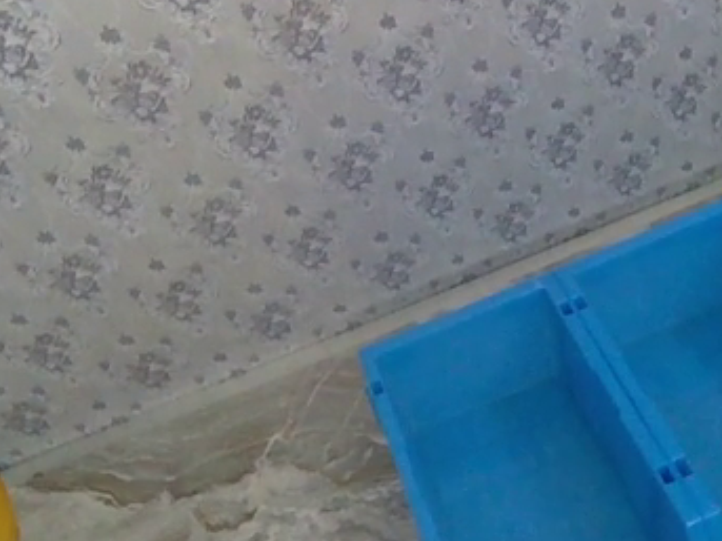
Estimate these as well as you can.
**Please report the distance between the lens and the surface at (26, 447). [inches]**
About 31 inches.

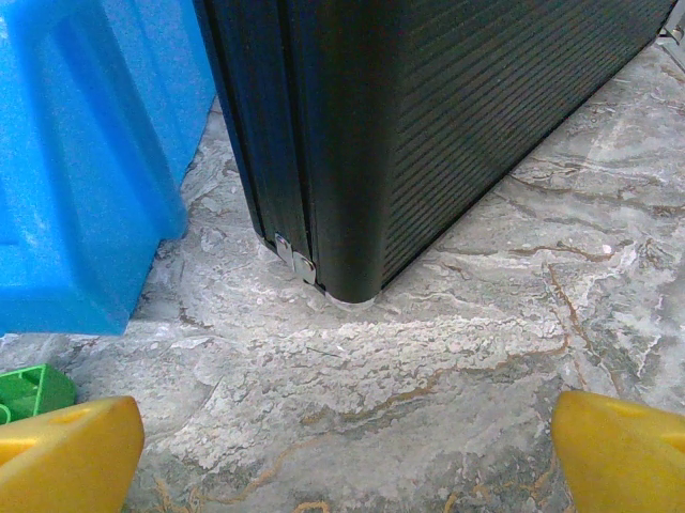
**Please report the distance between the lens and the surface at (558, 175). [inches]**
About 9 inches.

